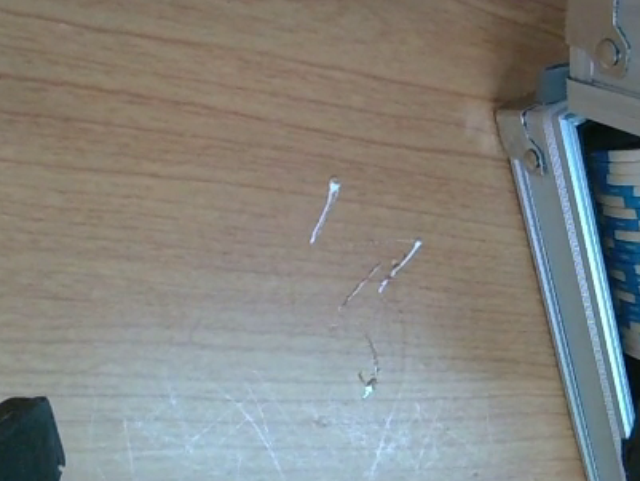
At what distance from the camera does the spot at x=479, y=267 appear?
7.7 inches

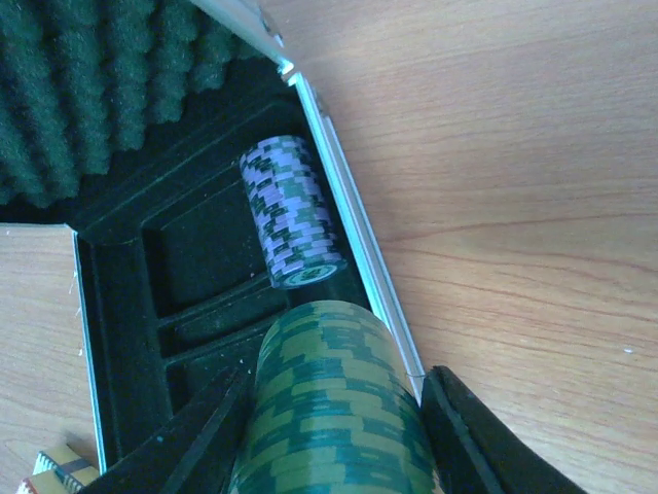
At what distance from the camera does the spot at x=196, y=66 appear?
8.3 inches

